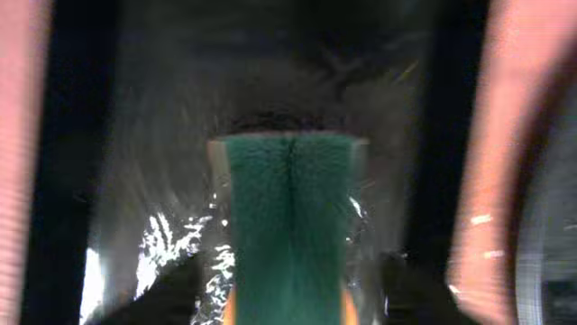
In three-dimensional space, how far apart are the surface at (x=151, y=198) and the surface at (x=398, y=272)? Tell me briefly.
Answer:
13.6 cm or so.
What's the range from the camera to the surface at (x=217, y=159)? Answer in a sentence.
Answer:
The depth is 16.5 cm.
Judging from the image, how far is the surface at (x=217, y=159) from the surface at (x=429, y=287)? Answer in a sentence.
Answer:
My estimate is 12.5 cm.
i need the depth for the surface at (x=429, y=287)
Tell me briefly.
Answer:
About 6.9 cm.
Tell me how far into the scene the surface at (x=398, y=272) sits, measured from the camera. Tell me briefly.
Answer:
Somewhere near 8.5 cm.
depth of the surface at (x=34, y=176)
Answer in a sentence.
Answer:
The camera is 12.1 cm from the surface at (x=34, y=176).
